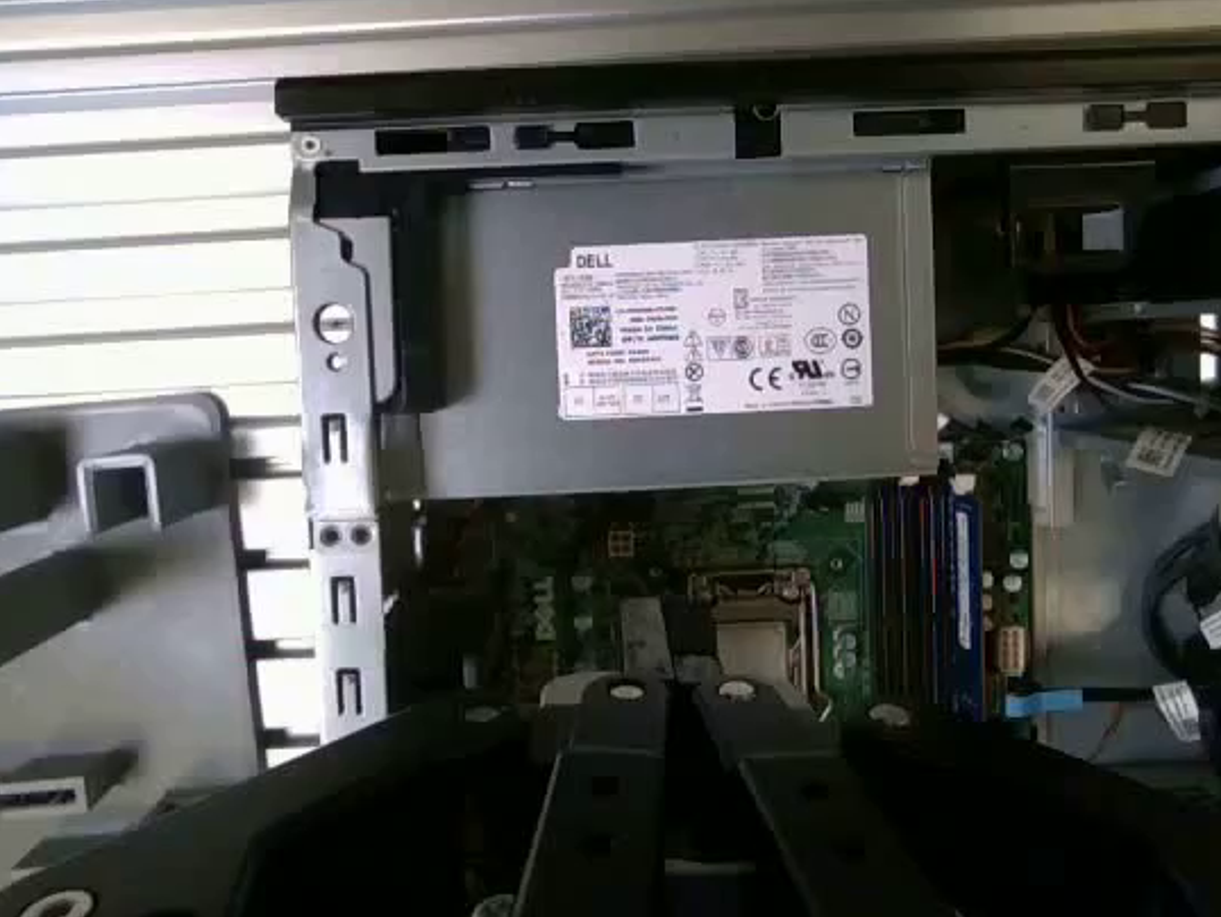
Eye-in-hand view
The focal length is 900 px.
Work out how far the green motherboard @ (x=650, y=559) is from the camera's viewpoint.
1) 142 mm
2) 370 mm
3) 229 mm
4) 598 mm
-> 2
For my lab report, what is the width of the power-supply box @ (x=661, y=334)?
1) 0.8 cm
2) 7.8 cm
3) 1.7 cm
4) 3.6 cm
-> 2
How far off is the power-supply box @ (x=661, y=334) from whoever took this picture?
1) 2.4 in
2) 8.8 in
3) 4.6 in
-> 2
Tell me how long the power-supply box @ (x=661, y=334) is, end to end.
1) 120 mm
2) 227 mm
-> 1
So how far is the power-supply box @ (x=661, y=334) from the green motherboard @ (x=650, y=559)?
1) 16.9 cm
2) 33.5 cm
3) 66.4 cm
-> 1
